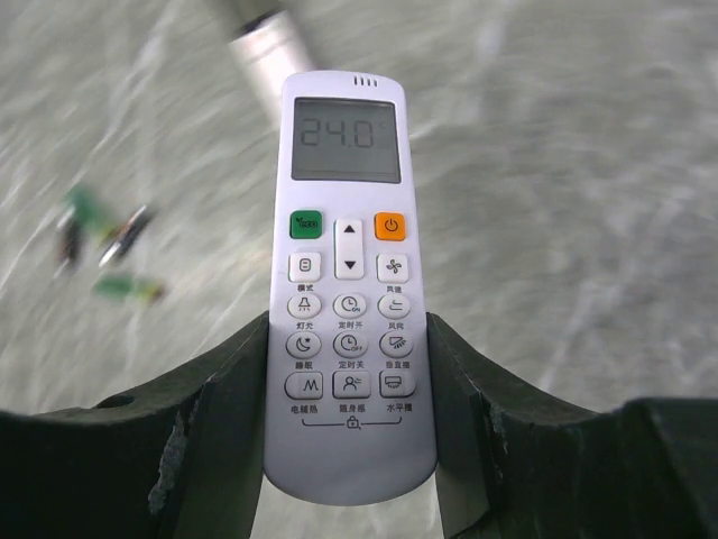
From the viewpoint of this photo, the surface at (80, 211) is 12.1 inches away.
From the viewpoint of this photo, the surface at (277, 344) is 4.8 inches away.
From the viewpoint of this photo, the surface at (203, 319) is 11.7 inches away.
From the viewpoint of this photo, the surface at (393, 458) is 4.5 inches away.
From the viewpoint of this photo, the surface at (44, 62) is 12.2 inches away.
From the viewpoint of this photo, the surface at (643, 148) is 10.1 inches away.
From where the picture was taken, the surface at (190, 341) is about 11.8 inches away.
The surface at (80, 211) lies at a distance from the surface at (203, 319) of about 4.7 inches.
